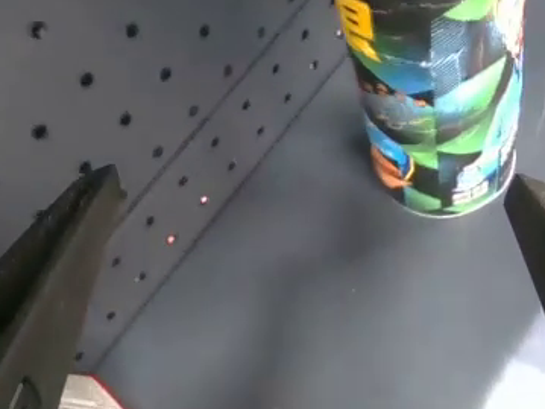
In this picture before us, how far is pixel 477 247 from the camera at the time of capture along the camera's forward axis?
0.753 ft

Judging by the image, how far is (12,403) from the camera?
74 millimetres

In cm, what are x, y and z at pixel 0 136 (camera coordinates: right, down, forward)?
(-9.3, -2.3, 17.1)

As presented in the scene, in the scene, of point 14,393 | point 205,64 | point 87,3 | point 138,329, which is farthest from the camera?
point 138,329

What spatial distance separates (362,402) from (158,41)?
0.172 meters

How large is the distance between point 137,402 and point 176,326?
0.041m

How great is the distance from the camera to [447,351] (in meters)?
0.214

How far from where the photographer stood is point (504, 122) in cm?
18.4

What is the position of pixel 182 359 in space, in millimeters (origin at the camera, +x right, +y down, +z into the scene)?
(-45, 78, 248)

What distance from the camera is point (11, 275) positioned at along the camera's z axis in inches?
3.42

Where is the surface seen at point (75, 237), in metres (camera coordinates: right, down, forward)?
(-0.039, 0.007, 0.098)

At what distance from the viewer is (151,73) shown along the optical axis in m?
0.200

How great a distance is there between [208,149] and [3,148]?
0.098 m

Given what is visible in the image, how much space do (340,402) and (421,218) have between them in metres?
0.095

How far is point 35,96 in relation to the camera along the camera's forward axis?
17.2cm

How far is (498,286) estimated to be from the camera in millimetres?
220

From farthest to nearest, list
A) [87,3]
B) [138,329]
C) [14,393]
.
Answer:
[138,329] > [87,3] > [14,393]

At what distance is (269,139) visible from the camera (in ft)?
0.927

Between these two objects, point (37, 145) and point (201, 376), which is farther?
point (201, 376)

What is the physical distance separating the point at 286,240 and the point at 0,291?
0.183 meters

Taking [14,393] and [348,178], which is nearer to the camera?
[14,393]

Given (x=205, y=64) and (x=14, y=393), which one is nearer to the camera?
(x=14, y=393)

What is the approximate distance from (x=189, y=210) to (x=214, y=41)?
0.284 ft
